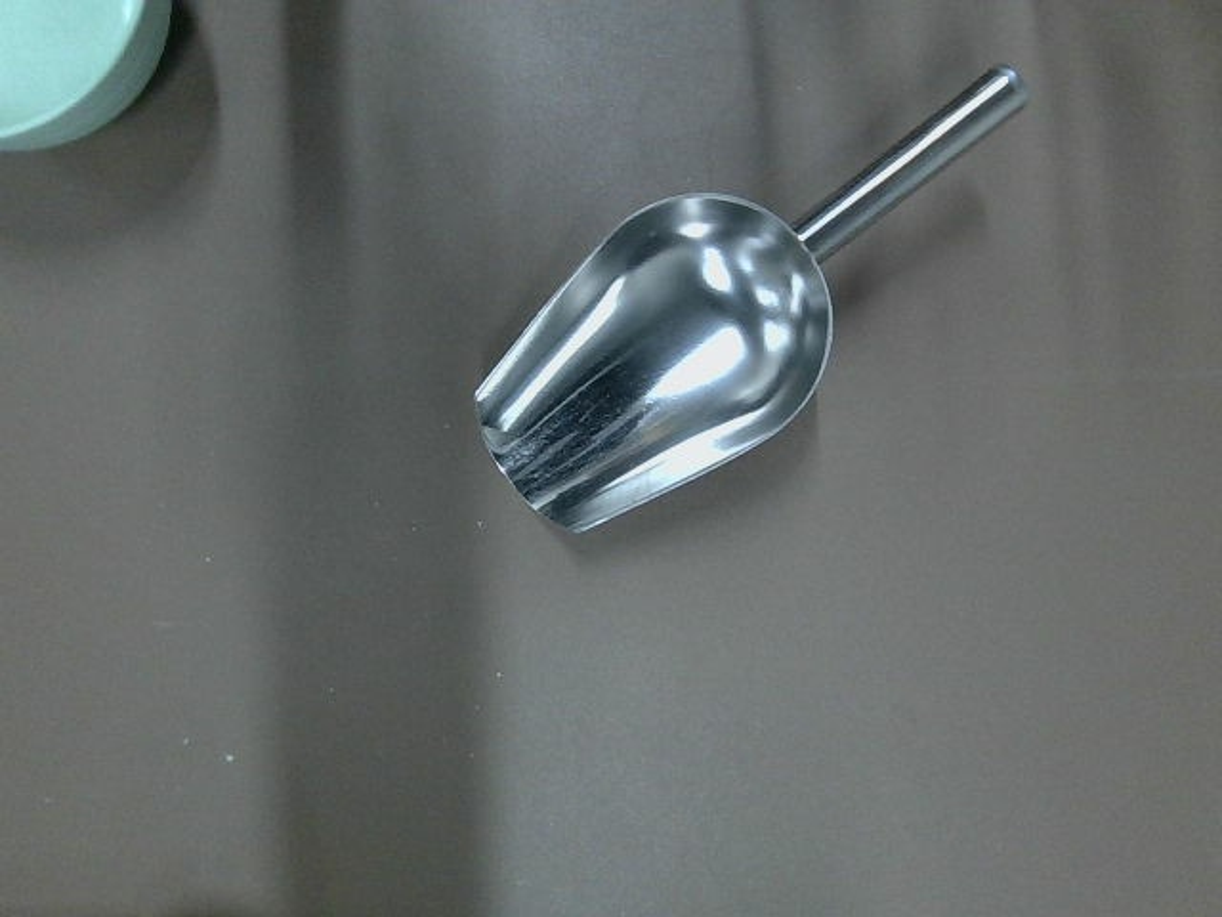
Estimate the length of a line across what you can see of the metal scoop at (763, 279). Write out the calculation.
True size ≈ 7.9 cm
Edge pixels: (681, 197), (831, 347)
Apparent size = √((831 − 681)² + (347 − 197)²) = 212 px
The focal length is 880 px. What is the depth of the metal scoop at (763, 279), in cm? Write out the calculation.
Depth = focal length × true size ÷ apparent size = 880 × 7.9 ÷ 212 = 32.8 cm
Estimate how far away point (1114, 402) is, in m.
0.36
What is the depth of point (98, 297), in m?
0.37
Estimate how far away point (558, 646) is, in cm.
36.7
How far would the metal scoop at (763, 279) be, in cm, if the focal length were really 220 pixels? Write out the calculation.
Depth = focal length × true size ÷ apparent size = 220 × 7.9 ÷ 212 = 8.2 cm
